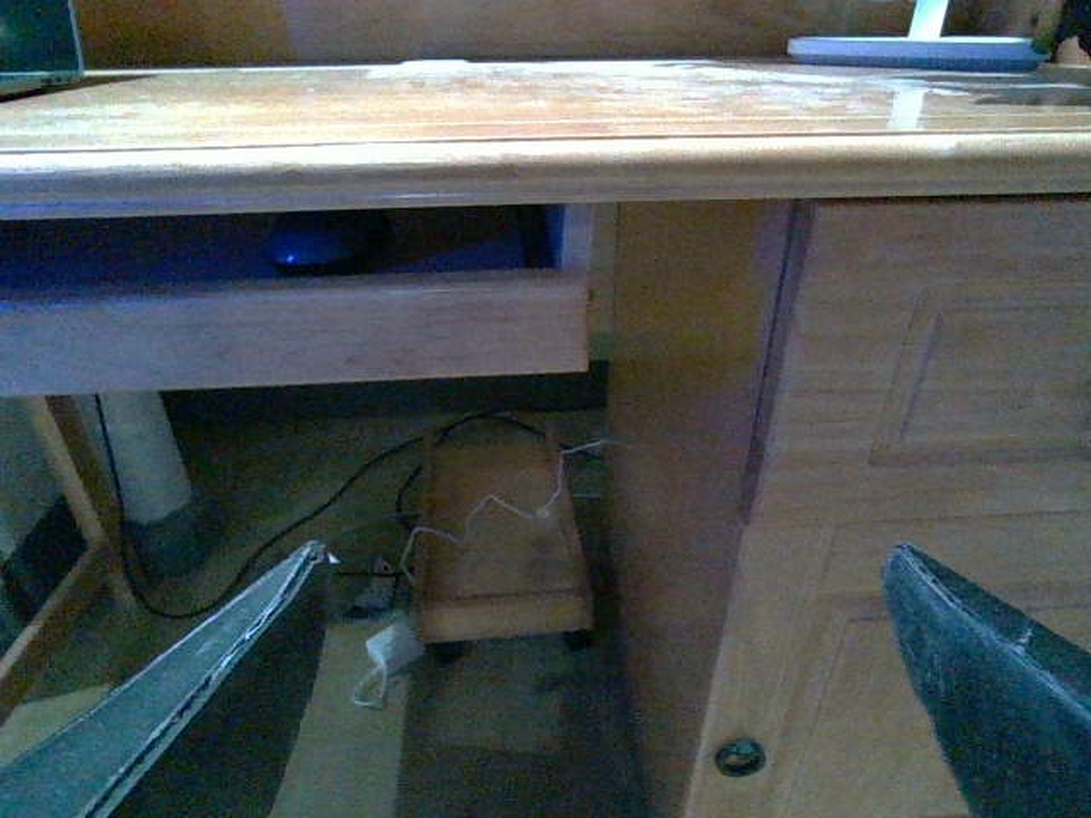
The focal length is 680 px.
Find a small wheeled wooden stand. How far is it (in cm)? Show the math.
Location: (503, 546)
Opposite edges: (410, 534), (575, 521)
Size in the image = sqrt((575 - 410)^2 + (534 - 521)^2) = 166 px
Actual size ≈ 26.5 cm
Depth = focal length * actual size / size in the image = 680 * 26.5 / 166 = 108.6 cm
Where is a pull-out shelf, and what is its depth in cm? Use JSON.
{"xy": [292, 333], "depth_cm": 32.2}
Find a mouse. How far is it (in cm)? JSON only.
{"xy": [316, 244], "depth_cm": 31.6}
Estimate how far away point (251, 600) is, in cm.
8.3
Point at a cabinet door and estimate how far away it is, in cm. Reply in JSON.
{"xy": [921, 495], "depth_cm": 41.0}
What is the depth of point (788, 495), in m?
0.406
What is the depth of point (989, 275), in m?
0.334
